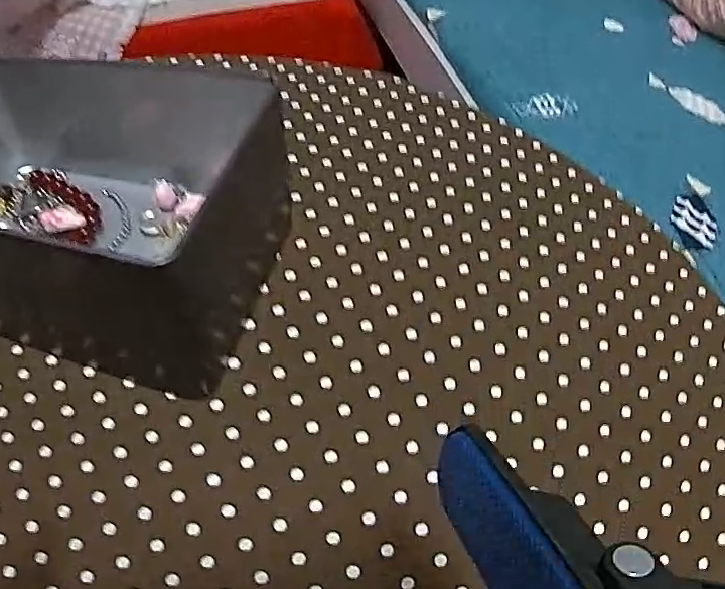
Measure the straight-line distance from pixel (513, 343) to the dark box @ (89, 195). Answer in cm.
18.9

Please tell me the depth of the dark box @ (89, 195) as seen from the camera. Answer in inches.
10.0

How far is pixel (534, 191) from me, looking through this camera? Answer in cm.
27.2

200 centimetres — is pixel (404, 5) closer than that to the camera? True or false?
true

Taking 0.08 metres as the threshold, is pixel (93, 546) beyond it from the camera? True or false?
true

